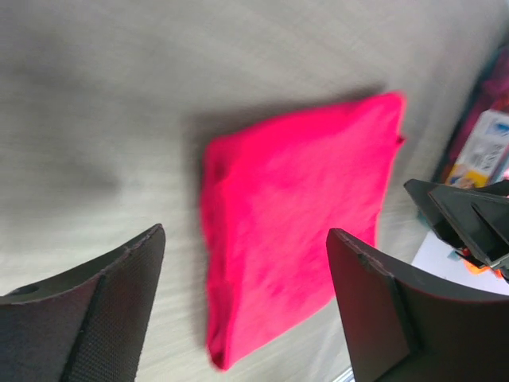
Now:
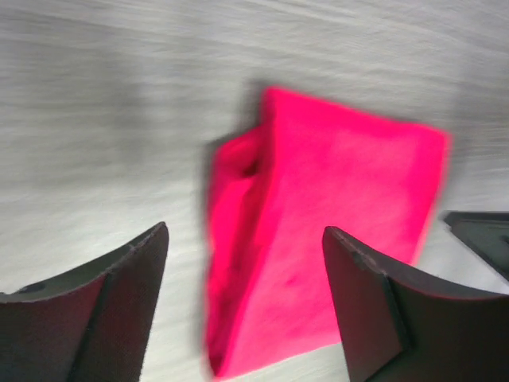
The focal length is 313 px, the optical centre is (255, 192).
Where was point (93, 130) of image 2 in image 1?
[97, 193]
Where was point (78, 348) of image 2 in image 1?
on the gripper
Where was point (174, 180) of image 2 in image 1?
hidden
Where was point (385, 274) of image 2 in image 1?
on the gripper
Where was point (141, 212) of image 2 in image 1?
hidden
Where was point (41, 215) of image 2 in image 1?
[19, 279]
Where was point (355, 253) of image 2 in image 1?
on the gripper
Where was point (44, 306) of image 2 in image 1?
on the gripper
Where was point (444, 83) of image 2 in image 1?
hidden
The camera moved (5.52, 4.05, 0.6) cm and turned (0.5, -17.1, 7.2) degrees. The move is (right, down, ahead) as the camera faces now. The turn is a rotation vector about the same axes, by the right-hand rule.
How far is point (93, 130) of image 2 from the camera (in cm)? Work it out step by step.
Match in image 1: (97, 193)
Lens distortion: small
Corrected for the turn = (97, 193) rotated by (-0.5, 17.1, -7.2) degrees = (203, 208)
Shift in x = 203 - 93 = 110 px
Pixels from centre = 203 - 255 = -52 px
Depth = (focal length * move right - pixels from centre * move ahead) / shift = (313 * 5.52 - (-52) * 0.6) / 110 = (1727.76 - (-31.2)) / 110 = 1758.96 / 110 = 16.0 cm
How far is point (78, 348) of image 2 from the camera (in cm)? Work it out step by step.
Match in image 1: it moves with the camera, so can't triangulate
Depth: about 7.1 cm
